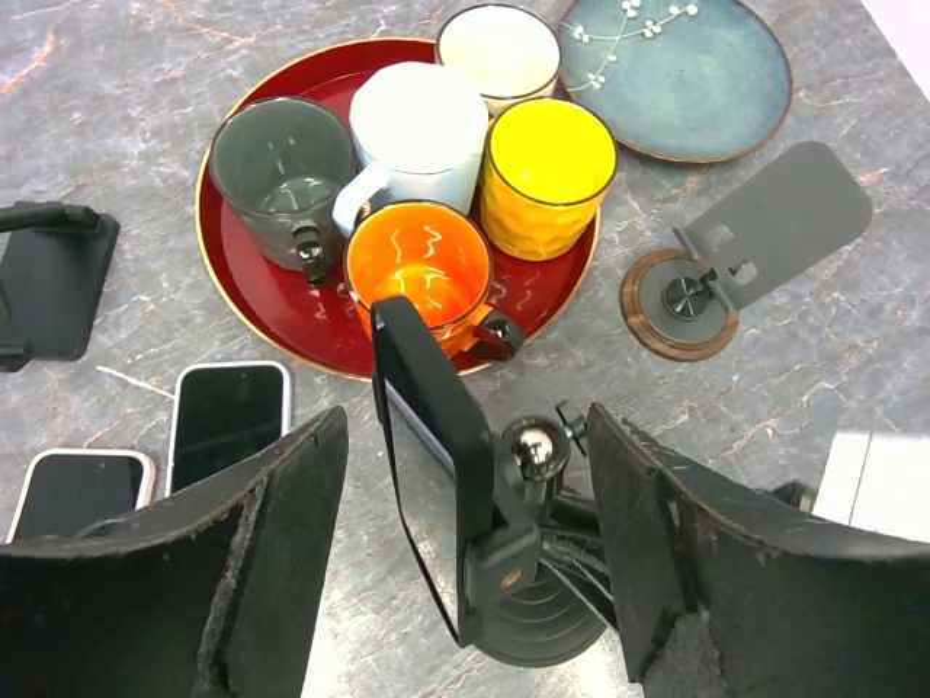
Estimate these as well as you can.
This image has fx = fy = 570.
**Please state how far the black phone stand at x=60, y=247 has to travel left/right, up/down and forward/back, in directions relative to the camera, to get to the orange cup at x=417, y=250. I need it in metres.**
right: 0.263 m, down: 0.005 m, back: 0.011 m

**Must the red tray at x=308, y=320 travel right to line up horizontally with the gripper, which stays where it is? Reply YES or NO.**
YES

